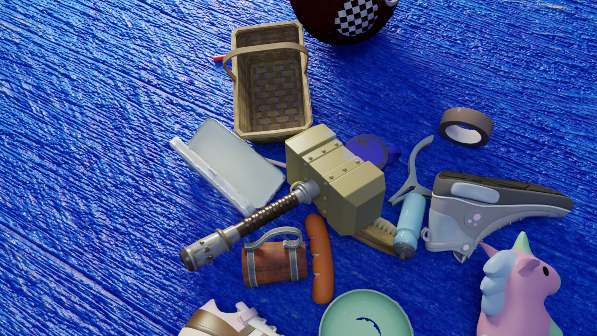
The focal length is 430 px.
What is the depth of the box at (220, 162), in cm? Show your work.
Edges: (196, 131), (269, 200)
Physical size parallel to the image plane ≈ 18.9 cm
Apparent size = √((269 - 196)² + (200 - 131)²) = 100 px
Depth = focal length × physical size / apparent size = 430 × 18.9 / 100 = 81.3 cm
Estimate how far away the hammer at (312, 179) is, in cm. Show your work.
Edges: (329, 128), (191, 271)
Physical size parallel to the image plane ≈ 32.3 cm
Apparent size = √((329 - 191)² + (271 - 128)²) = 199 px
Depth = focal length × physical size / apparent size = 430 × 32.3 / 199 = 69.8 cm
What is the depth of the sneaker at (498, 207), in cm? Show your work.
Edges: (432, 190), (570, 211)
Physical size parallel to the image plane ≈ 24.8 cm
Apparent size = √((570 - 432)² + (211 - 190)²) = 140 px
Depth = focal length × physical size / apparent size = 430 × 24.8 / 140 = 76.2 cm
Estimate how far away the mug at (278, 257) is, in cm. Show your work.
Edges: (241, 256), (306, 256)
Physical size parallel to the image plane ≈ 11.5 cm
Apparent size = 306 - 241 = 65 px
Depth = focal length × physical size / apparent size = 430 × 11.5 / 65 = 76.1 cm
